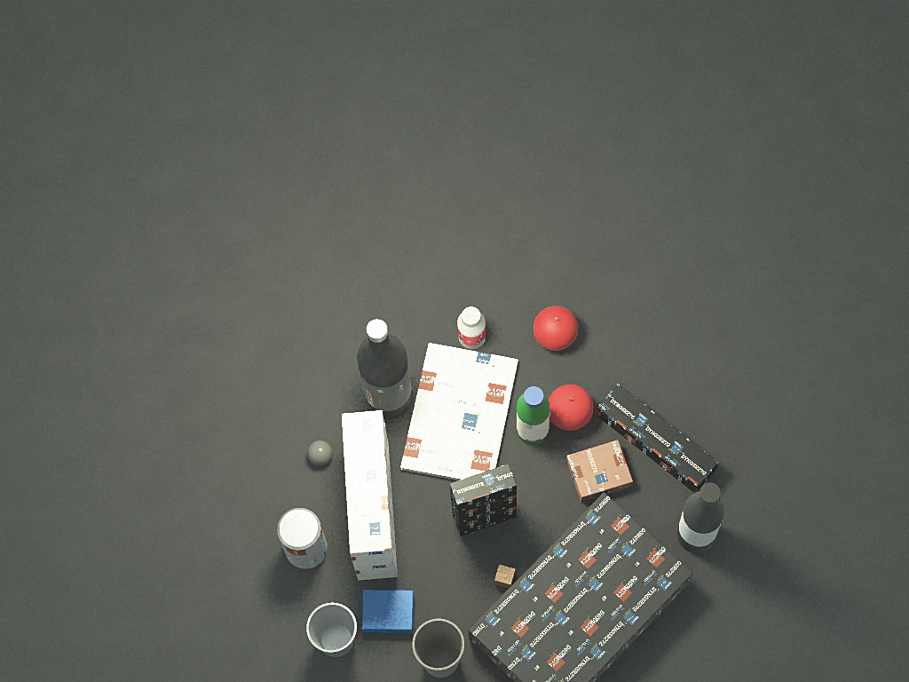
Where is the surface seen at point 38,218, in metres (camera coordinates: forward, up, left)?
(3.284, 0.206, 0.698)

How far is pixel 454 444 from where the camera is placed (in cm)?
310.8

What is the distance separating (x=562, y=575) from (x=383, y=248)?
25.31 inches

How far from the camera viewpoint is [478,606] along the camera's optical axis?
302.6 centimetres

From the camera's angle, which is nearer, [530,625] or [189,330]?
[530,625]

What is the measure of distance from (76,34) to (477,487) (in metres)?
1.138

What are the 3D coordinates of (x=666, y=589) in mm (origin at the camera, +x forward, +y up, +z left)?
(2967, -376, -321)

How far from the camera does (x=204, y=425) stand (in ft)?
10.315

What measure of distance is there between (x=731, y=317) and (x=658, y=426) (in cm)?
24.2

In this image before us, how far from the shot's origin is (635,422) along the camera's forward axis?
3.083m

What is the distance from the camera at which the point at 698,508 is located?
9.472ft

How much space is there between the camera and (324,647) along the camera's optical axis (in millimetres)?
3005

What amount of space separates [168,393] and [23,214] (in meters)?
0.415

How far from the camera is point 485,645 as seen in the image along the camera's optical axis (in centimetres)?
294.4

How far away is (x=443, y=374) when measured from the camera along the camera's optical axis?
315.1 centimetres

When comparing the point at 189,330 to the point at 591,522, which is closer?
the point at 591,522

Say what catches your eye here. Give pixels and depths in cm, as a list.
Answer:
- bottle (700, 519): 290.1 cm
- cup (438, 646): 300.1 cm
